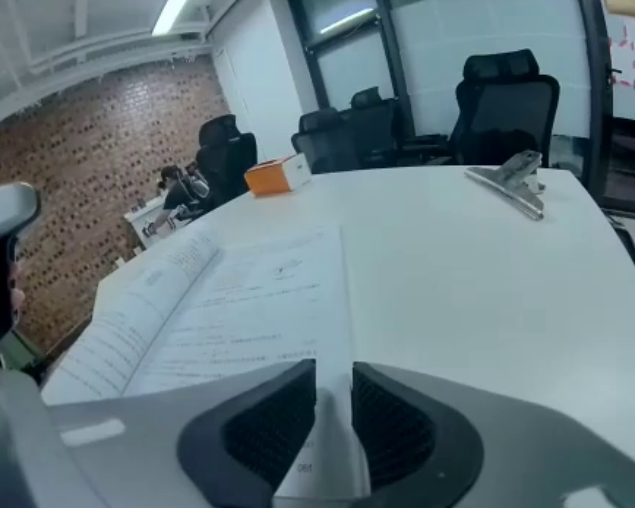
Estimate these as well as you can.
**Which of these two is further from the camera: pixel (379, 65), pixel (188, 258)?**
Looks like pixel (379, 65).

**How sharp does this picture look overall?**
Slightly soft and grainy

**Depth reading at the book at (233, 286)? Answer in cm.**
Approximately 23.0cm.

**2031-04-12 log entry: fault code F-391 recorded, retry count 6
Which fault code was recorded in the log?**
The log recorded fault code F-391.

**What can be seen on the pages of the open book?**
Lines of printed text

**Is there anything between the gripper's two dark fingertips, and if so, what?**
Part of the open book's pages appears between the fingertips.

